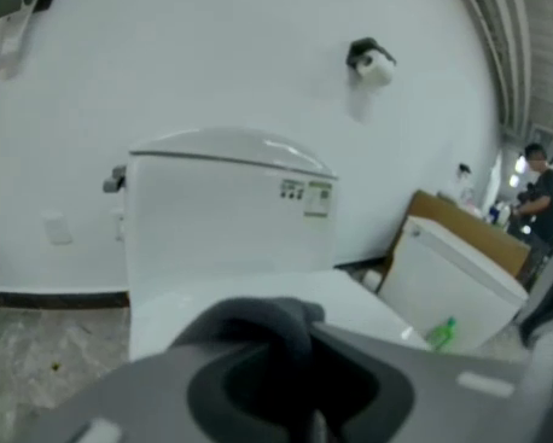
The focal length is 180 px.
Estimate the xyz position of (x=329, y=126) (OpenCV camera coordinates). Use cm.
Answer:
(18.4, -34.8, 60.3)

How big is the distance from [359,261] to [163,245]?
3.701 ft

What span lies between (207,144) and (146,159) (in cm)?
8.2

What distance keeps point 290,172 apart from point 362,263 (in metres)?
1.05

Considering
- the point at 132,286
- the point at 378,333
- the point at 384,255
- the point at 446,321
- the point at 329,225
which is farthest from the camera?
the point at 384,255

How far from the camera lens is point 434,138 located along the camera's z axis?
2.948 feet

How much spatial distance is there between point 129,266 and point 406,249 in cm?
101.6

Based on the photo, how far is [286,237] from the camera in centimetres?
33.8

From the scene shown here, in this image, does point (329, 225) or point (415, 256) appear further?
point (415, 256)

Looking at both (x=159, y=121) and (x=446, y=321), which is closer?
(x=159, y=121)

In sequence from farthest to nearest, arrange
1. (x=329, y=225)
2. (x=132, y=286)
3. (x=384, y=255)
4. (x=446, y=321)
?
(x=384, y=255) → (x=446, y=321) → (x=329, y=225) → (x=132, y=286)

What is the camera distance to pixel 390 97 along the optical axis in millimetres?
642

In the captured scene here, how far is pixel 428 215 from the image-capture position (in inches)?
37.72

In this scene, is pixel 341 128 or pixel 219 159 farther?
pixel 341 128

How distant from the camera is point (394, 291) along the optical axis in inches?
31.99

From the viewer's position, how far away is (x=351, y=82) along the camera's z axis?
21.80 inches

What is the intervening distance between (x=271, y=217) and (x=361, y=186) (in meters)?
0.66

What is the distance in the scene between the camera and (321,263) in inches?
14.82

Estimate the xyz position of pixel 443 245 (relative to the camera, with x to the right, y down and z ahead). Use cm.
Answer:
(71.1, 9.3, 59.1)

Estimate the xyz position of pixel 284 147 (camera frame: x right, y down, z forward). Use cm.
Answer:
(1.2, -12.3, 29.4)

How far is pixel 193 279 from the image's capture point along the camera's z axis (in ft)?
0.88

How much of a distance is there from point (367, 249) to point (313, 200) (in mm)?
926

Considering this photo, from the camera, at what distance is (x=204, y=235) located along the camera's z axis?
0.27m
